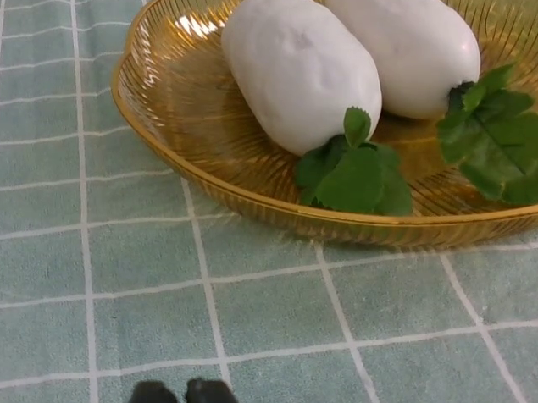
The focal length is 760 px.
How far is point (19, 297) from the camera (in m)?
0.307
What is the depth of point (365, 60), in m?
0.340
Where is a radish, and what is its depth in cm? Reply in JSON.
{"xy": [305, 74], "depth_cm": 33.4}
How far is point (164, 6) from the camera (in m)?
0.411
